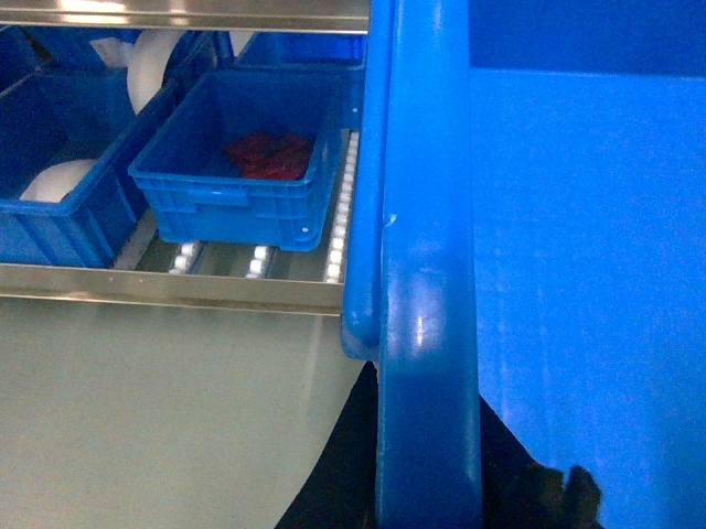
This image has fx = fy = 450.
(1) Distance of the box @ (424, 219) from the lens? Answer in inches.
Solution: 2.9 in
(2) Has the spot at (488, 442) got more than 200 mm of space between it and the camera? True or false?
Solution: false
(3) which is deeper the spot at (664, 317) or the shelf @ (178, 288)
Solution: the shelf @ (178, 288)
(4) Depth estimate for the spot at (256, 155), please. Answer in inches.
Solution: 40.3 in
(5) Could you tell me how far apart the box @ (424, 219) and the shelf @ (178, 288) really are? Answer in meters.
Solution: 0.815 m
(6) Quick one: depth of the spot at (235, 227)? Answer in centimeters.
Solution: 83.1 cm
